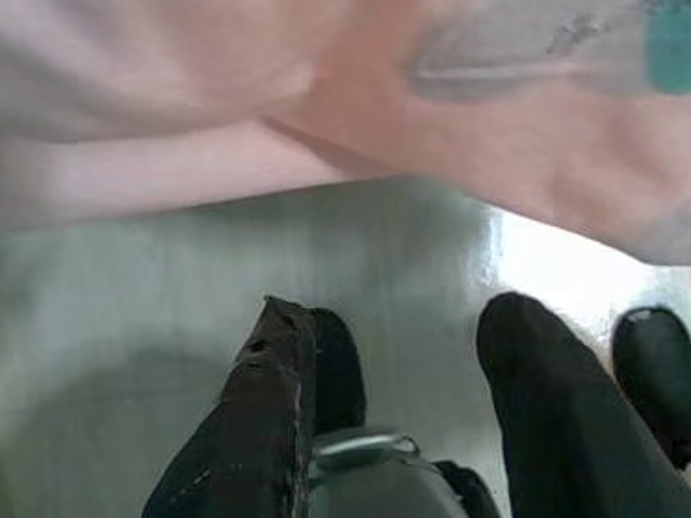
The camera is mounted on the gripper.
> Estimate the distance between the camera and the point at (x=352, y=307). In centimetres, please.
62.0
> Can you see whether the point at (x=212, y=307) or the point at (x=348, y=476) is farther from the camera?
point at (x=212, y=307)
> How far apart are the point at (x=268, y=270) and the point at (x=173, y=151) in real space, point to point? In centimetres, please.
43.0
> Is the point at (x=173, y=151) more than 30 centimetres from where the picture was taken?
nope
